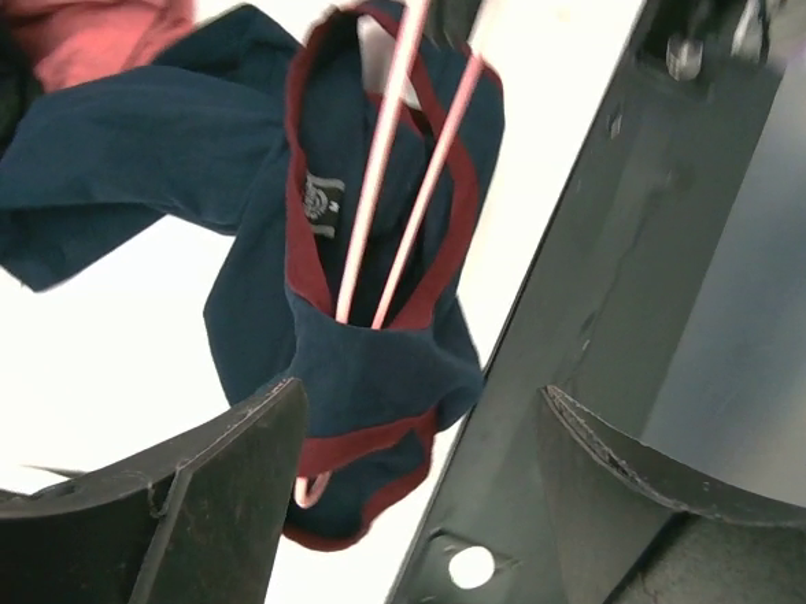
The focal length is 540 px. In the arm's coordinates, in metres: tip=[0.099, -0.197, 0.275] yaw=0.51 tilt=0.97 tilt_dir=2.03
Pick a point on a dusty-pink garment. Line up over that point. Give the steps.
Dusty-pink garment: at (77, 41)
Going straight down, the gripper lands at: (407, 385)
Error right in the image ≈ -0.235 m
Error up in the image ≈ 0.237 m
Image right, in the arm's axes = (cos(yaw), sin(yaw)) = (cos(0.51), sin(0.51)) = (0.873, 0.488)
Image up, in the arm's axes = (-sin(yaw), cos(yaw)) = (-0.488, 0.873)
Move = error right × image right + error up × image up = -0.235 × (0.873, 0.488) + 0.237 × (-0.488, 0.873) = (-0.321, 0.092) m
Goal = tip + move = (0.099, -0.197) + (-0.321, 0.092) = (-0.222, -0.105) m
Length of the move = √((-0.321)² + 0.092²) = 0.334 m
Lined up before moving (within 0.02 m)? 0.334 ≥ 0.02, so no
